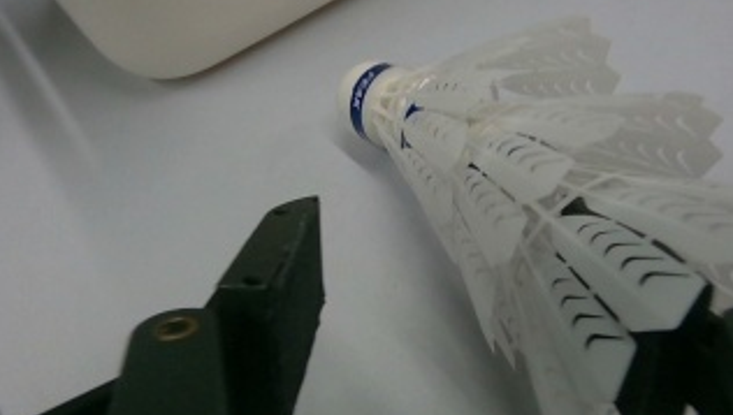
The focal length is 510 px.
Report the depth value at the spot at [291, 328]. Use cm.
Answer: 7.7 cm
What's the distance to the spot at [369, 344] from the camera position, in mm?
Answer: 127 mm
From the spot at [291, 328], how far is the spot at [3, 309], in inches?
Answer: 4.9 in
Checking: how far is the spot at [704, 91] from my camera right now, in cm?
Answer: 15.9 cm
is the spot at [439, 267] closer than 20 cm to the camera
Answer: yep
